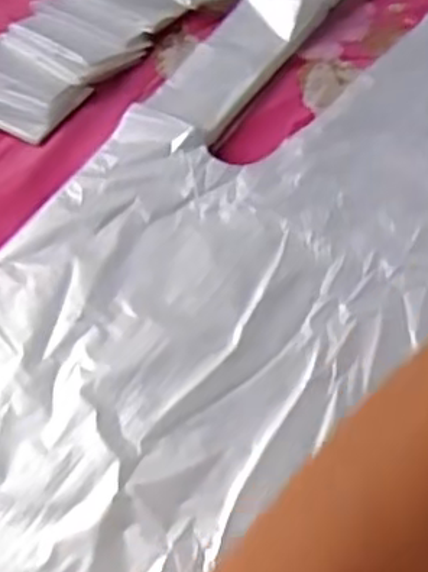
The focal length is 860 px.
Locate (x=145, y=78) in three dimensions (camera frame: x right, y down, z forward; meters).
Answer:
(-0.047, -0.140, 0.573)

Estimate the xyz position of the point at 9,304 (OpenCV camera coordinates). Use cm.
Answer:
(-10.9, 1.0, 44.8)

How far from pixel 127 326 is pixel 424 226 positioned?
0.171m

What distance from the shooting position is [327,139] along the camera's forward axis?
518 millimetres

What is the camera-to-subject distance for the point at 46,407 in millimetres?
412

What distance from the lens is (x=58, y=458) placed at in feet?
1.290

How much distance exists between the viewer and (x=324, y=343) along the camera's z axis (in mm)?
434

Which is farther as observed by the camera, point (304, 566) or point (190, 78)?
point (190, 78)

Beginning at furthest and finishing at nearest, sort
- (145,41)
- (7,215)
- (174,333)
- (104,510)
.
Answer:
1. (145,41)
2. (7,215)
3. (174,333)
4. (104,510)

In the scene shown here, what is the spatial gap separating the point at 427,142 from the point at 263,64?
0.409 ft

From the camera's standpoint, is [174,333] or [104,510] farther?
[174,333]

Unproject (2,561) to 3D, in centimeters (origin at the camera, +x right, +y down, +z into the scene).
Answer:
(-9.1, 11.8, 36.6)

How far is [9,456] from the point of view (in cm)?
39.5

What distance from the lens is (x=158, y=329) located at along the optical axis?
0.438m

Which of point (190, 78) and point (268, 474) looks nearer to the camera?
point (268, 474)

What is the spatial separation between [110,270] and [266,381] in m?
0.107

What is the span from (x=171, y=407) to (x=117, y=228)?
121 mm

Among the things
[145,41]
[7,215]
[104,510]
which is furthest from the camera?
[145,41]

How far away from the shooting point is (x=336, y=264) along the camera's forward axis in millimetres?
462

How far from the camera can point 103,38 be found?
57.5cm

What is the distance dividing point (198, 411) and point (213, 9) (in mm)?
325

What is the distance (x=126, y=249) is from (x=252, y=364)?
3.94 inches

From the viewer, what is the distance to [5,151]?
0.537 metres
